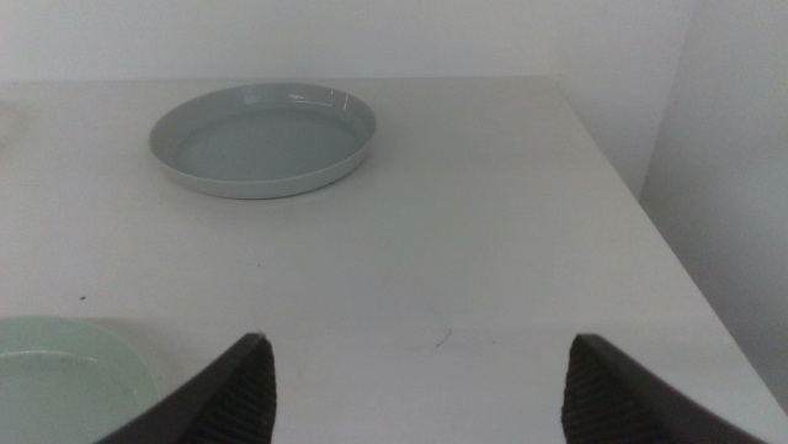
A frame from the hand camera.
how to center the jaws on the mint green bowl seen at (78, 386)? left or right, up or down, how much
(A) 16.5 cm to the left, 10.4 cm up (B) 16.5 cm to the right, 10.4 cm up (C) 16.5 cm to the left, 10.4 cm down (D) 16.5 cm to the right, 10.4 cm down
(C) 16.5 cm to the left, 10.4 cm down
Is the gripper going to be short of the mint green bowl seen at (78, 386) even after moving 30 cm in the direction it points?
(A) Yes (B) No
(B) No
